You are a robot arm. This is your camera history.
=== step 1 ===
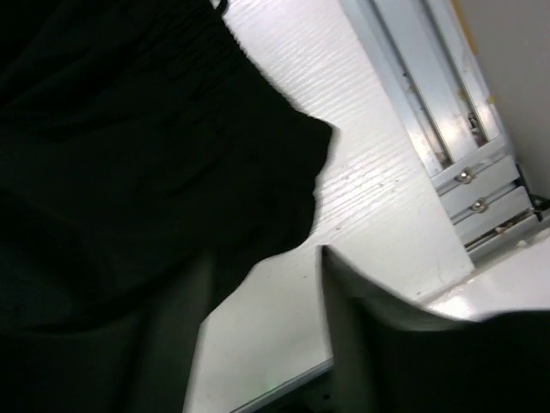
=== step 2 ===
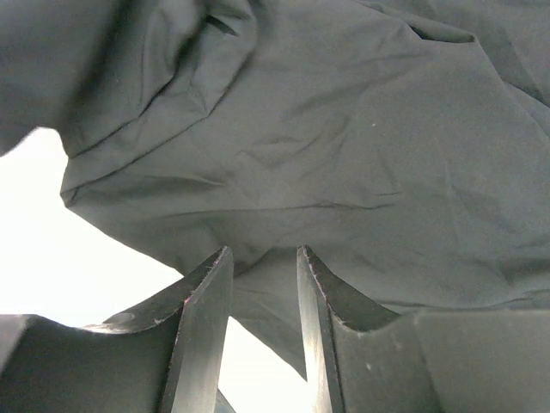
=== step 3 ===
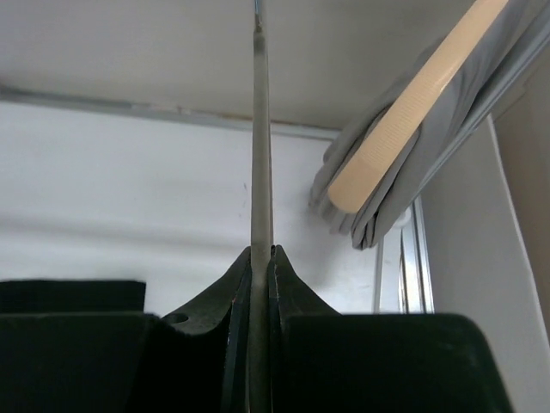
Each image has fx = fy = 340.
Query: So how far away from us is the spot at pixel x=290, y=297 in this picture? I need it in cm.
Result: 8.8
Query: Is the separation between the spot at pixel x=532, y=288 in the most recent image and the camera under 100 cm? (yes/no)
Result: Yes.
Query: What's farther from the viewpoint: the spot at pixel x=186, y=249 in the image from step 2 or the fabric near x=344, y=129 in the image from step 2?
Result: spot at pixel x=186, y=249 in the image from step 2
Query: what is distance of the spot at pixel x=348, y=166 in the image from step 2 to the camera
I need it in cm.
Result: 24.1
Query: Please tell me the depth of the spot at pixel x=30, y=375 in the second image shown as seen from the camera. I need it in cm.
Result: 3.3
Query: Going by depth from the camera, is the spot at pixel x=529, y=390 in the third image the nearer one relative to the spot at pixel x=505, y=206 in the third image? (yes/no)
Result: Yes.
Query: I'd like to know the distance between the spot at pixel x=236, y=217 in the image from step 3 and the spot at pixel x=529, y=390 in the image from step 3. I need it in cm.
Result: 44.5
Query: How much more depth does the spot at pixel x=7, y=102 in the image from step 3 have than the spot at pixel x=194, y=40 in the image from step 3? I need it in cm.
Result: 9.8
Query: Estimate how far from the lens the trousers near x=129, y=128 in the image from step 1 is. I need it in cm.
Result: 20.8
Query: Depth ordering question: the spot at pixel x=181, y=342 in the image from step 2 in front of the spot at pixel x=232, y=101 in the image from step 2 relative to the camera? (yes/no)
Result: Yes.
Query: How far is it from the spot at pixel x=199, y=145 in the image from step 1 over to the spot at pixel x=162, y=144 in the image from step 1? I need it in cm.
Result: 2.3
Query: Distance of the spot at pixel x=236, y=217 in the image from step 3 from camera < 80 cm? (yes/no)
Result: Yes.
